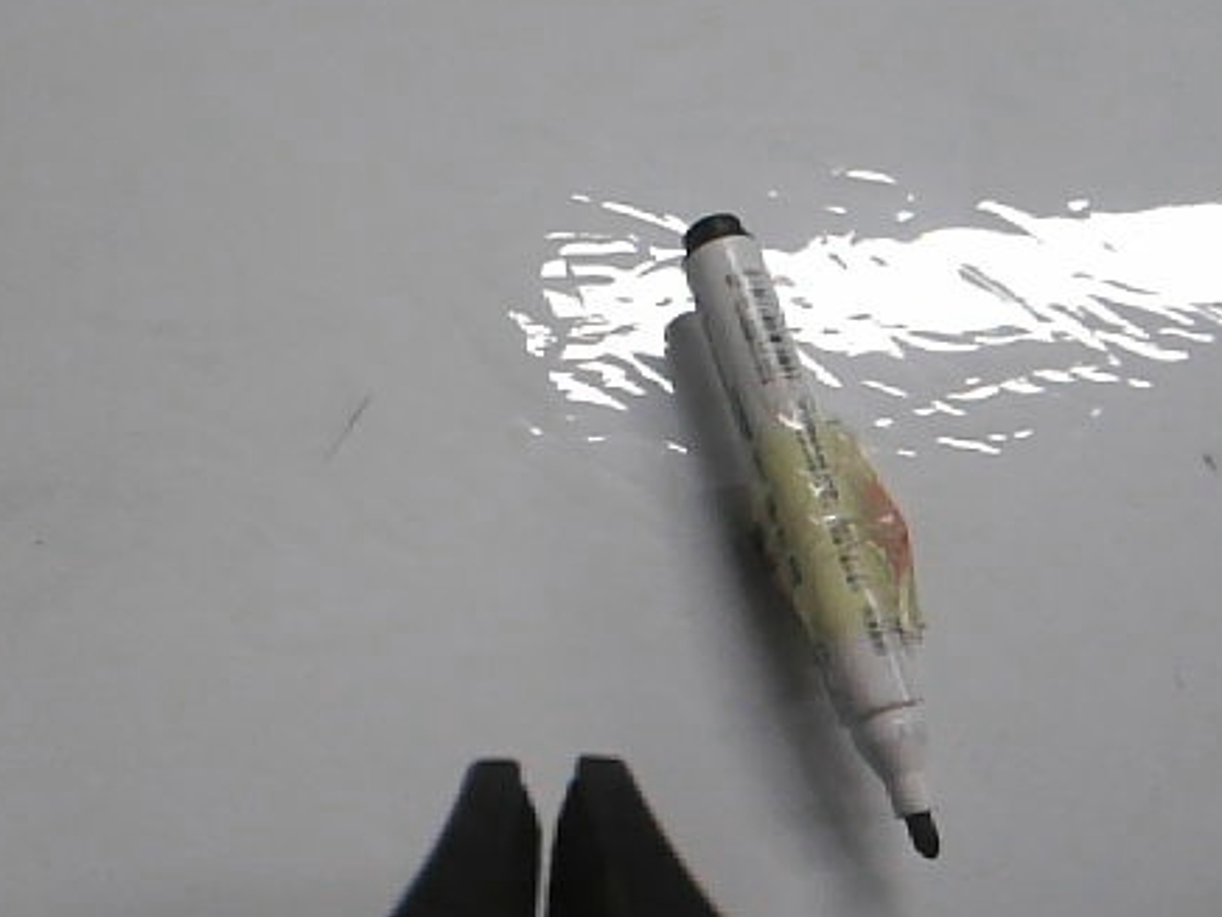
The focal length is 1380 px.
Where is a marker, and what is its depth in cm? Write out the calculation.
Location: (833, 534)
Opposite edges: (693, 226), (926, 740)
Apparent size = sqrt((926 - 693)^2 + (740 - 226)^2) = 564 px
Actual size ≈ 11.4 cm
Distance from the camera = focal length * actual size / apparent size = 1380 * 11.4 / 564 = 27.9 cm
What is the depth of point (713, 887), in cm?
25.6
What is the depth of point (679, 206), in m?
0.313
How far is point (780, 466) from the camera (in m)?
0.264
